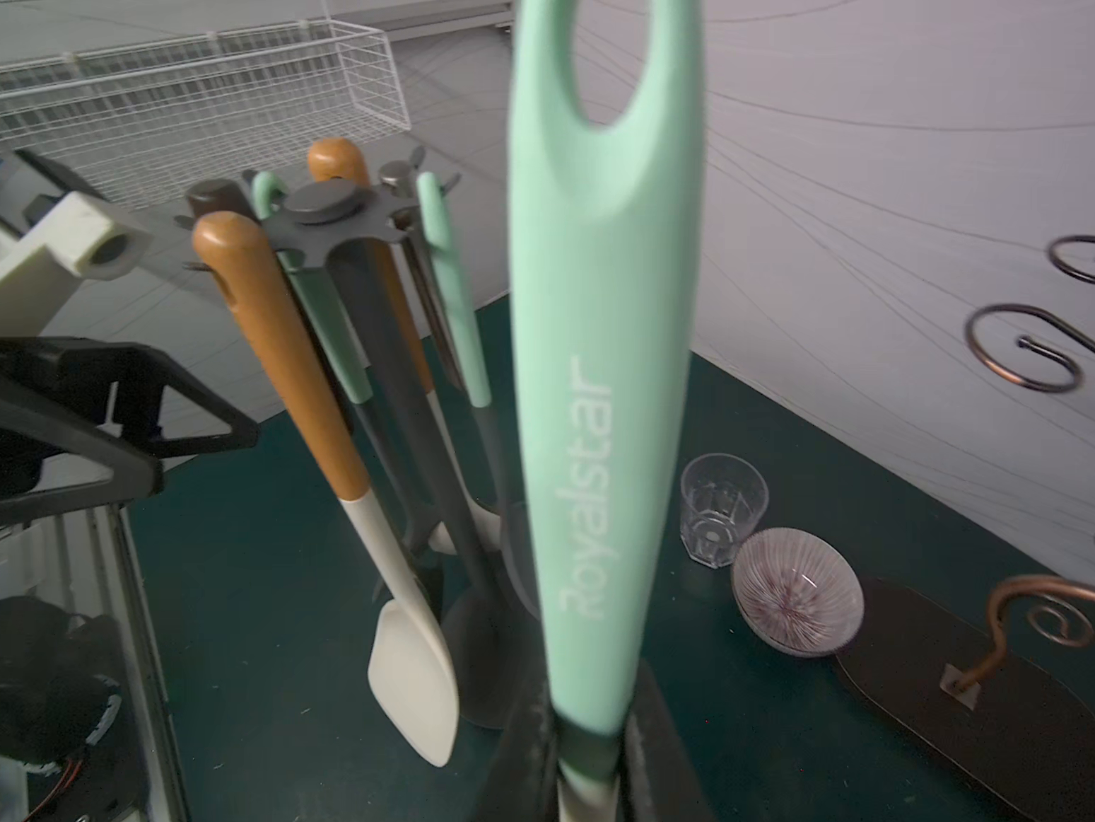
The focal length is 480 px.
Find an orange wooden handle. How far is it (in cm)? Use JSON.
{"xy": [233, 249], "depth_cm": 14.8}
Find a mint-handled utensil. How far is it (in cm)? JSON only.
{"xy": [592, 213], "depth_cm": 4.9}
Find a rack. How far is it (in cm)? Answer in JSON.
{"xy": [153, 113], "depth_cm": 49.1}
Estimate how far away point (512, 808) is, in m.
0.060
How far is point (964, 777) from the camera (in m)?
0.383
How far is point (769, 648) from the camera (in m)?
0.458
